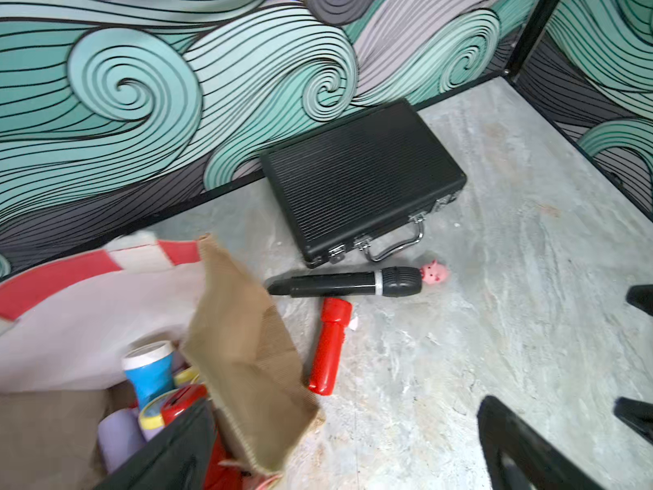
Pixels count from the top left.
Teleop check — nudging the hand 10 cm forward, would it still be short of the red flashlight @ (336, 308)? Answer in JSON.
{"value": true}
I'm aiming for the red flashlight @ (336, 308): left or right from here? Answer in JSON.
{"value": "left"}
